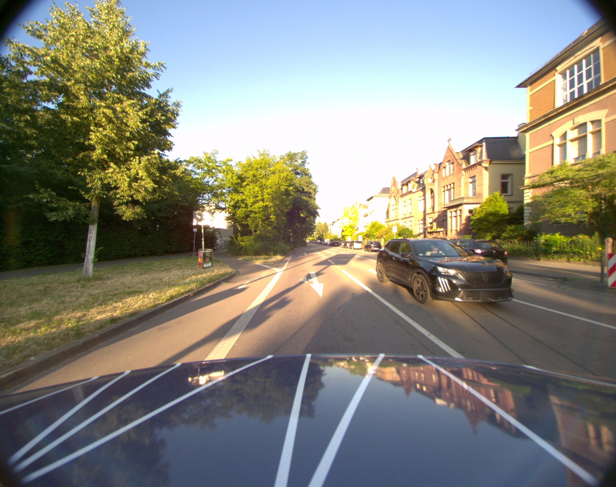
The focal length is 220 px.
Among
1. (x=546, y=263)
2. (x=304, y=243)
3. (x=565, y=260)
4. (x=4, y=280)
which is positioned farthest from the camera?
(x=304, y=243)

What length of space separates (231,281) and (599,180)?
1932cm

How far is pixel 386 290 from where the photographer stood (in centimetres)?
695

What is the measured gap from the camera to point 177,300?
19.8ft

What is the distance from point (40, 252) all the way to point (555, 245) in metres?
30.3

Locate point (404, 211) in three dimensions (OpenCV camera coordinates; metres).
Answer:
(19.28, -6.95, 43.64)

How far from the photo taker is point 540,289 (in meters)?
7.21

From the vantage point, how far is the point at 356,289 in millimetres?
7206

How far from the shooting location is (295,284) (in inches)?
341

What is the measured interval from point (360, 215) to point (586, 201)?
65661mm

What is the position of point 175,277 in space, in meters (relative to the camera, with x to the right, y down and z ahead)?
(-6.03, 1.44, 9.78)

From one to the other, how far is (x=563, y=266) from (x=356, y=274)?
11.2 meters

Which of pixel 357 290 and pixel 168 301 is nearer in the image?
pixel 168 301

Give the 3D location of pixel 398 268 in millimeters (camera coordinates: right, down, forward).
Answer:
(2552, 656, 6197)

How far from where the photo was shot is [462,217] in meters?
24.9

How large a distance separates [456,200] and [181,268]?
2923cm

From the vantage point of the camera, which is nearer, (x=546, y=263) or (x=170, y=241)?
(x=546, y=263)

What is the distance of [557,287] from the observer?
25.2 feet

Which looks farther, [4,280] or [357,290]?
[4,280]

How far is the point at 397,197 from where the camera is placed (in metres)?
45.2

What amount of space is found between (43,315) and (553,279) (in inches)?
636

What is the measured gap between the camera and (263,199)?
27.8 meters

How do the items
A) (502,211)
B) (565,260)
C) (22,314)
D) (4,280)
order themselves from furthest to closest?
1. (502,211)
2. (565,260)
3. (4,280)
4. (22,314)
